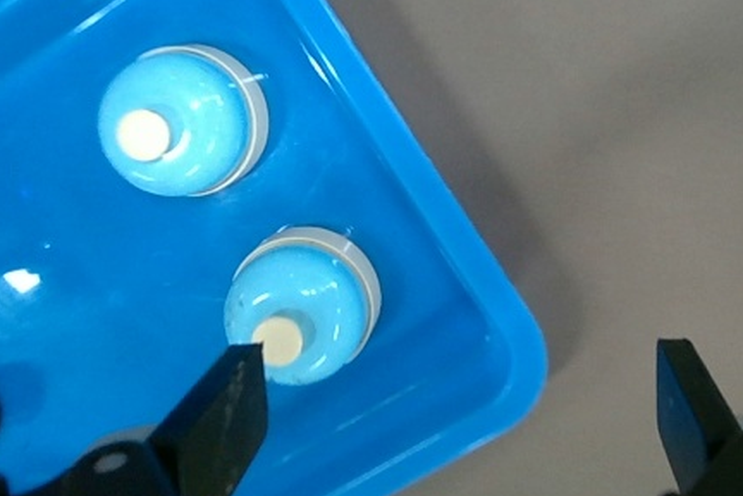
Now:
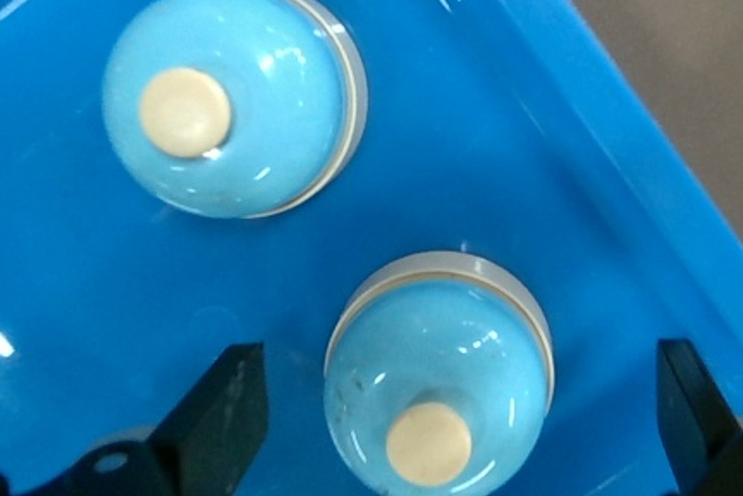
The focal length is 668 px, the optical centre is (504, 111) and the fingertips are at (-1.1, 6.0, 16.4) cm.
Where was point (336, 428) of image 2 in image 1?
[228, 329]
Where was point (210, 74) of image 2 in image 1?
[160, 114]
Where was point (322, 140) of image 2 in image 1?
[232, 150]
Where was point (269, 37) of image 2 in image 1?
[200, 89]
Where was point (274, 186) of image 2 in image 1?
[199, 179]
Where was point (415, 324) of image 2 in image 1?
[285, 271]
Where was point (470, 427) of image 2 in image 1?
[303, 334]
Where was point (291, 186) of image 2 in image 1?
[212, 179]
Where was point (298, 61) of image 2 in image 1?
[218, 103]
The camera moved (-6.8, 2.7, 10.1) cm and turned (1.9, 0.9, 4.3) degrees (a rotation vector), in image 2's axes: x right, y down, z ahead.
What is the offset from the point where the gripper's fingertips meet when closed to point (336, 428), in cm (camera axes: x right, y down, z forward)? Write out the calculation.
Match in image 1: (228, 329)
Lens distortion: small
With the camera's turn undone = (228, 329) rotated by (-1.9, -0.9, -4.3) degrees = (231, 376)
Disparity in x = 231 - 336 = -105 px
Pixels from centre = 231 - 504 = -273 px
Depth = (focal length * move right - pixels from centre * move ahead) / disparity = (668 * (-6.8) - (-273) * 10.1) / (-105) = (-4542.4 - (-2757.3)) / (-105) = -1785.1 / (-105) = 17.0 cm
Right of the camera = (x - centre x) * depth / focal length = (336 - 504) * 17.0 / 668 = -4.3 cm
Down from the camera = (y - centre y) * depth / focal length = (428 - 111) * 17.0 / 668 = 8.1 cm
Offset = (right, down, depth) - fingertips = (-4.3, 8.1, 17.0) - (-1.1, 6.0, 16.4) = (-3.2, 2.1, 0.6) cm
Would the fingertips close on that exact spot? no
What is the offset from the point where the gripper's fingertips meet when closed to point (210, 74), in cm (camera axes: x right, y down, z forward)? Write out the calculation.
Match in image 1: (160, 114)
Lens distortion: small
With the camera's turn undone = (160, 114) rotated by (-1.9, -0.9, -4.3) degrees = (148, 163)
Disparity in y = 163 - 74 = 89 px
Pixels from centre = 163 - 111 = 52 px
Depth = (focal length * move down - pixels from centre * move ahead) / disparity = (668 * 2.7 - 52 * 10.1) / 89 = (1803.6 - 525.2) / 89 = 1278.4 / 89 = 14.4 cm
Right of the camera = (x - centre x) * depth / focal length = (210 - 504) * 14.4 / 668 = -6.3 cm
Down from the camera = (y - centre y) * depth / focal length = (74 - 111) * 14.4 / 668 = -0.8 cm
Offset = (right, down, depth) - fingertips = (-6.3, -0.8, 14.4) - (-1.1, 6.0, 16.4) = (-5.2, -6.8, -2.0) cm
Would the fingertips close on that exact spot? no
